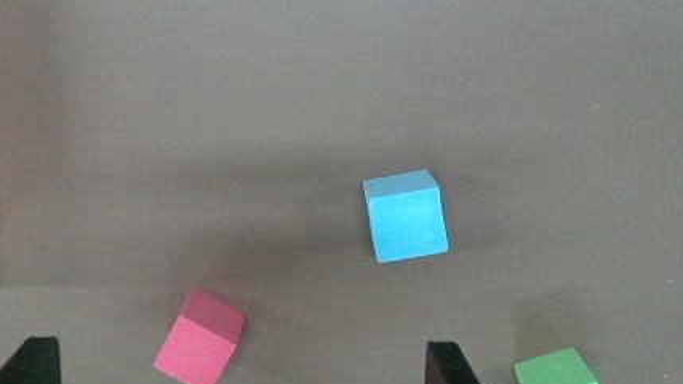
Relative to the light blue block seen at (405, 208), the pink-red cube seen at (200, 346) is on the left in the image.
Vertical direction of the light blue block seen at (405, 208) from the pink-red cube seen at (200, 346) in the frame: up
